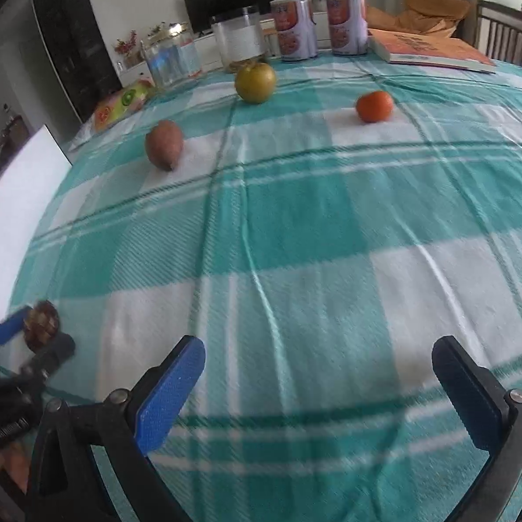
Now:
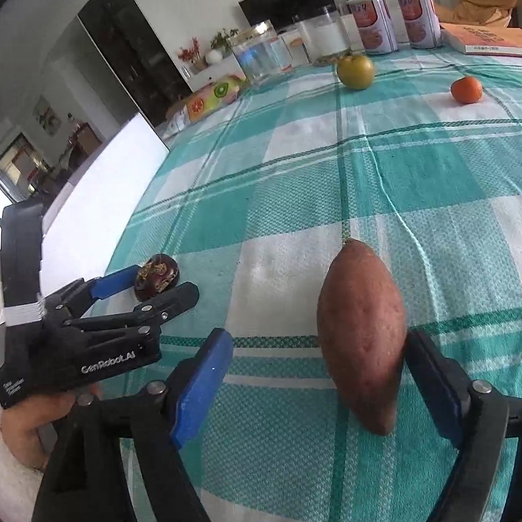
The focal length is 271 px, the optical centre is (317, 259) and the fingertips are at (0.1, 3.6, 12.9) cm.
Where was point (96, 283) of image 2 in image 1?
out of view
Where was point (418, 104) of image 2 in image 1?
[315, 122]
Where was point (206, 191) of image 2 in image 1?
[88, 223]
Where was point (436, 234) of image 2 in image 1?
[294, 302]
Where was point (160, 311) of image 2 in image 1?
[41, 369]
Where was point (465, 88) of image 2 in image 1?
[372, 104]
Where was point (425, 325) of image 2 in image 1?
[270, 415]
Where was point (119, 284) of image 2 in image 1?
[14, 329]
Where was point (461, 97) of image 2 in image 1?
[366, 114]
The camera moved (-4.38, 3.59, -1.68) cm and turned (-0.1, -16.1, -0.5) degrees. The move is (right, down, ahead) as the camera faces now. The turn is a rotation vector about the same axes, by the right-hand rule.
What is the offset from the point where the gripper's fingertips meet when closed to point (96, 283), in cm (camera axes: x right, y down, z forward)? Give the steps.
In image 1: out of view, so can't triangulate
Depth ≈ 17.8 cm
Right of the camera ≈ -19.4 cm
Down from the camera ≈ 2.1 cm
Offset = (right, down, depth) - fingertips = (-19.4, 2.1, 17.8) - (0.1, 3.6, 12.9) = (-19.5, -1.5, 4.9) cm
If I closed now, would that point be between the fingertips? no
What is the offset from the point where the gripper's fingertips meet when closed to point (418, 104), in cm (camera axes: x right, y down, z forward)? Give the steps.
In image 1: (315, 122)
Lens distortion: too large to triangulate
Depth ≈ 23.3 cm
Right of the camera ≈ 10.5 cm
Down from the camera ≈ -16.2 cm
Offset = (right, down, depth) - fingertips = (10.5, -16.2, 23.3) - (0.1, 3.6, 12.9) = (10.4, -19.8, 10.4) cm
If I closed now, would that point be between the fingertips? no
